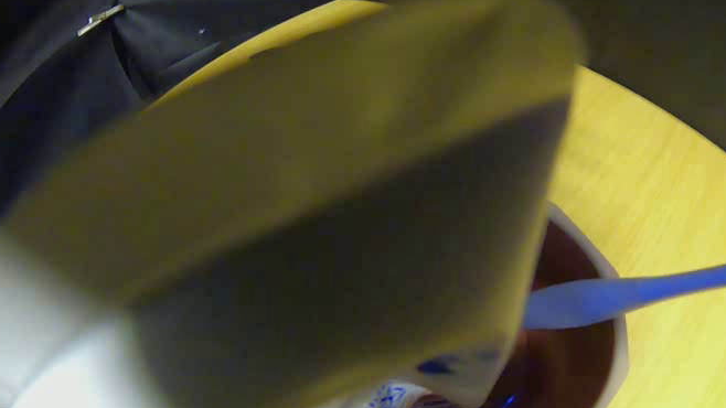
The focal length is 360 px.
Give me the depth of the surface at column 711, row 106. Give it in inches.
7.0 in
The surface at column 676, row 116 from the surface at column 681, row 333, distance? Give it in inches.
9.2 in
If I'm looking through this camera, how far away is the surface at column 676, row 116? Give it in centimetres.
22.8 cm
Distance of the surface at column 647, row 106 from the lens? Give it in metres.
0.244 m
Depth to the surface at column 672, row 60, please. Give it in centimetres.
18.2 cm
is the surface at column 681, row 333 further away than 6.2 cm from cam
Yes
